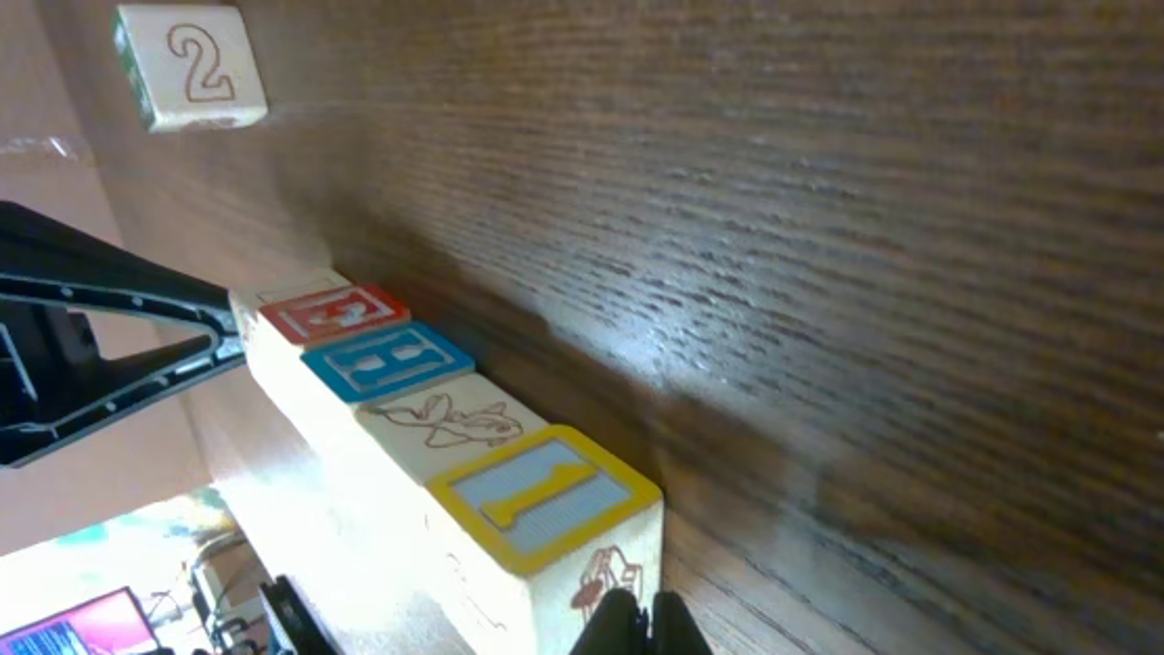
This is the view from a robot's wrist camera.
**Horizontal centring check: should the blue-faced block seen at x=396, y=358 move left or right, with the camera held still?**
right

**Tell me whether the yellow-marked end block seen at x=549, y=490 needs to go down or up in the image to reach the blue-faced block seen at x=396, y=358.**
up

**Is the yellow-marked end block seen at x=549, y=490 thinner than 4.1 cm in width?**
Yes.

